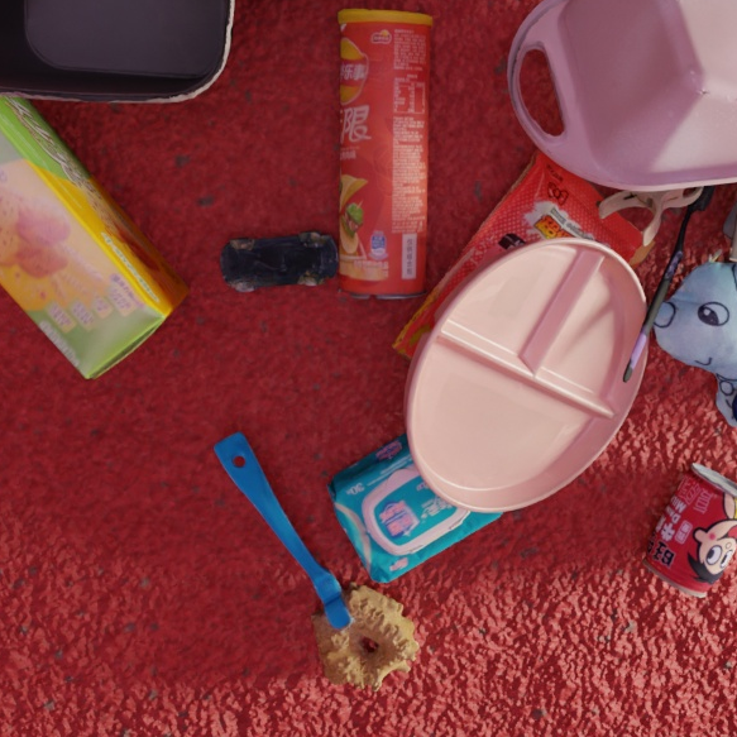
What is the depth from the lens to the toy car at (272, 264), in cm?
90.6
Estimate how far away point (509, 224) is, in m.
0.890
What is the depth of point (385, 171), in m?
0.853
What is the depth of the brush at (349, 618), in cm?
93.4
